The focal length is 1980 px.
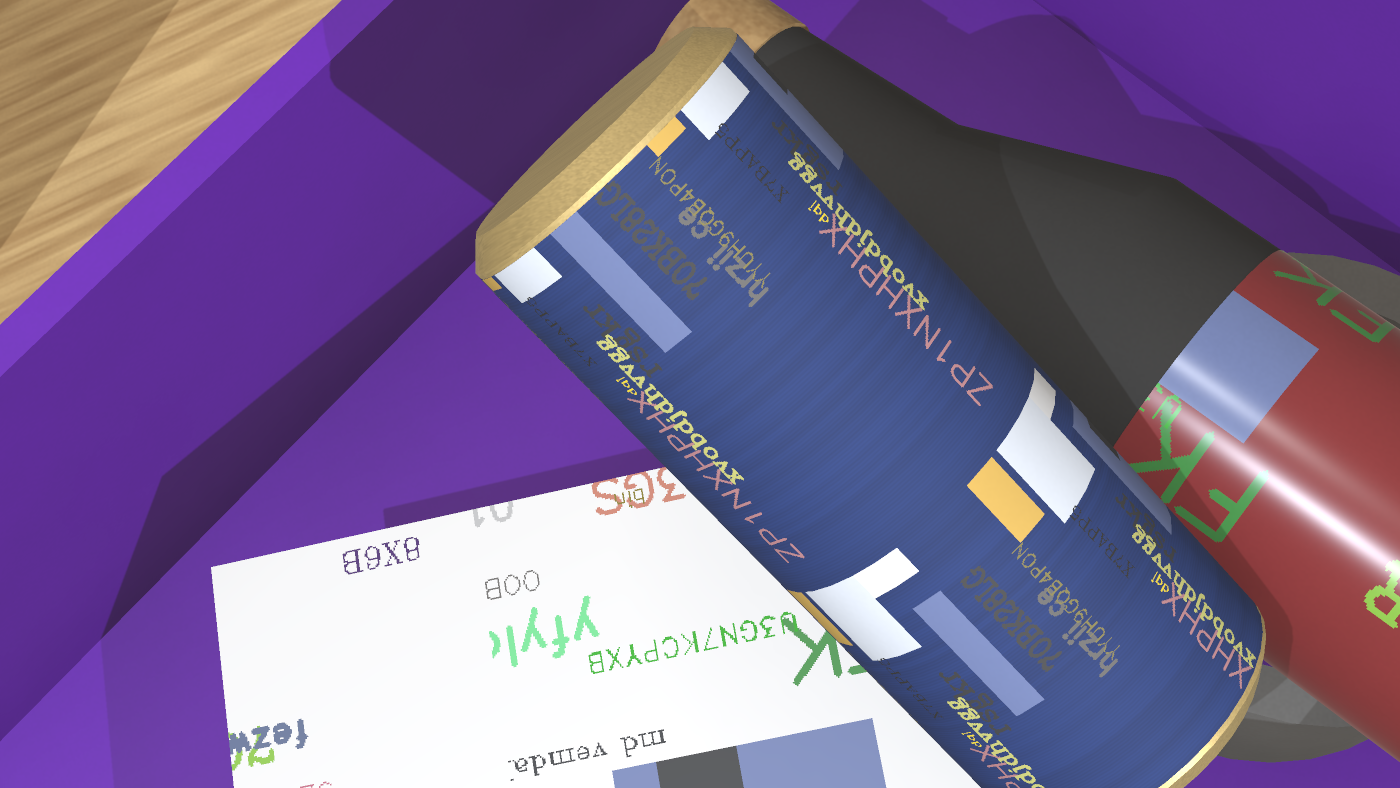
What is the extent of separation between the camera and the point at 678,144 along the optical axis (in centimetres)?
27.3

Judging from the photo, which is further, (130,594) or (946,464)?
(130,594)

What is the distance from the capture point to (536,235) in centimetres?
27.7

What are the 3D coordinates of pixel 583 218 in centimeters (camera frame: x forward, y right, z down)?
(27.4, -1.6, -2.4)

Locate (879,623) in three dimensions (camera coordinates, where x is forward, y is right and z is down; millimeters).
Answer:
(297, 27, 34)

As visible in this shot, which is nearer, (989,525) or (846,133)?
(989,525)

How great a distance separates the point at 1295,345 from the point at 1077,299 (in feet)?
0.12

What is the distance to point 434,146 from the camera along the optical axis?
1.291 ft

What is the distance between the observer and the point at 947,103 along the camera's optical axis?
46.2cm

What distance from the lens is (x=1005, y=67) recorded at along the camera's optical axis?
1.524 feet

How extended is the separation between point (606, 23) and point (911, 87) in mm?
82

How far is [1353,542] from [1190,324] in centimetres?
4.4

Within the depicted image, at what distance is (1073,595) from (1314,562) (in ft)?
0.17

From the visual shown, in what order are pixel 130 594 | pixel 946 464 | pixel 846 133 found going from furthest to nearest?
pixel 130 594 > pixel 846 133 > pixel 946 464

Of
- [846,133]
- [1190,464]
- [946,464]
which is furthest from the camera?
[846,133]

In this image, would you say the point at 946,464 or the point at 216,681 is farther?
the point at 216,681

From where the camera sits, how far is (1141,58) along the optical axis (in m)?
0.46

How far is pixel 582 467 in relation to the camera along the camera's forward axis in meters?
0.44

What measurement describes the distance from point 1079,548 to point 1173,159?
7.42 inches

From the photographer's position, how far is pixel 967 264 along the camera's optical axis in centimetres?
34.6

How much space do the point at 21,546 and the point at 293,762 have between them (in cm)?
6.5

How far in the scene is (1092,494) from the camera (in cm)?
29.6

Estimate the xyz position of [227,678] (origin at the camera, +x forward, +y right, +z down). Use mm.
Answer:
(364, -87, 52)
